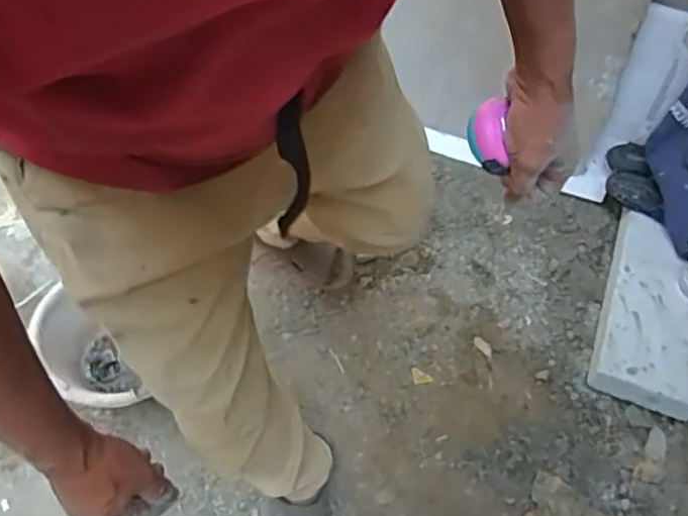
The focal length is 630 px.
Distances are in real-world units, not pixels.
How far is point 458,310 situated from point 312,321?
0.982ft

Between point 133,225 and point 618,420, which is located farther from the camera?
point 618,420

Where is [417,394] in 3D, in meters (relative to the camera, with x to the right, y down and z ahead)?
(0.139, 0.256, 1.184)

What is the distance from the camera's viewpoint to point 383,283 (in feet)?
4.379

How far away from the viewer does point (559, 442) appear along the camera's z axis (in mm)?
1144

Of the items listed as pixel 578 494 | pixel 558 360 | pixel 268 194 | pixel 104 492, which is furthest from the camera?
pixel 558 360

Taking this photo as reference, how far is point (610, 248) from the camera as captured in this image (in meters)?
1.380

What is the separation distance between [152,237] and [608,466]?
3.098 feet

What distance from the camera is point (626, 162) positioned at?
54.07 inches

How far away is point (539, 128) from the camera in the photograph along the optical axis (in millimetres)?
520

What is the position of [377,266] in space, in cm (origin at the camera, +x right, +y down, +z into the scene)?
(7.2, 1.7, 135.5)

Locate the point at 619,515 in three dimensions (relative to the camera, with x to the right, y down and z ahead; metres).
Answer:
(0.476, 0.445, 1.074)

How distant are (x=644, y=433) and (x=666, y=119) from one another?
63.1 centimetres

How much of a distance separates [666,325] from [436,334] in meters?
0.441

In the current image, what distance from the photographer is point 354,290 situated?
132.7cm

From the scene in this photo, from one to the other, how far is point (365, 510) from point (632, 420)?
54.5cm

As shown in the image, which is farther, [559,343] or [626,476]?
[559,343]

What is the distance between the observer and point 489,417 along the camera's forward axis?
116.3cm

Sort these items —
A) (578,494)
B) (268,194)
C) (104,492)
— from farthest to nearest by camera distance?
(578,494), (268,194), (104,492)

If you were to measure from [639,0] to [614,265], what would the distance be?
1.723 feet

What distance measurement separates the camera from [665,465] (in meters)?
1.140

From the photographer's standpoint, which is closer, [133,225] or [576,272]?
[133,225]

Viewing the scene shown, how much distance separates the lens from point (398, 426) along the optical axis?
45.27 inches
